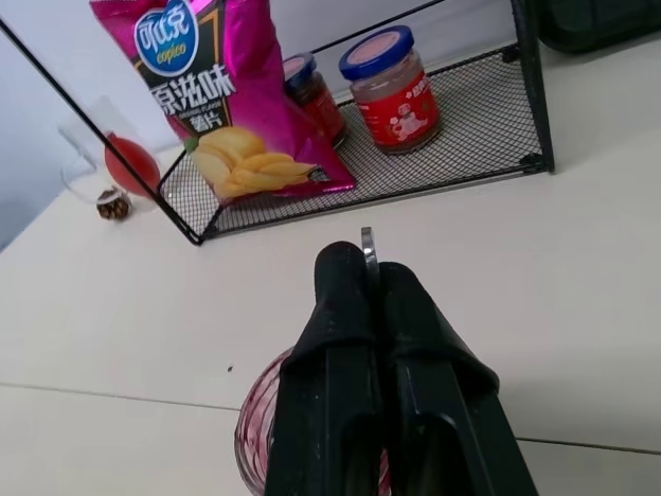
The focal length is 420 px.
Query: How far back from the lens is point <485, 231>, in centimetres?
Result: About 25.1 centimetres.
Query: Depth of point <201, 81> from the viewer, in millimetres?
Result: Maybe 287 millimetres.
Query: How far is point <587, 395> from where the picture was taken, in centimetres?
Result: Close to 16.6 centimetres.
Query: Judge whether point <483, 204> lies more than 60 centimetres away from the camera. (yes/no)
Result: No
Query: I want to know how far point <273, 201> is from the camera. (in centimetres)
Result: 38.4 centimetres, roughly.
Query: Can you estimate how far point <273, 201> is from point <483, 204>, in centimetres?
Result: Close to 19.1 centimetres.
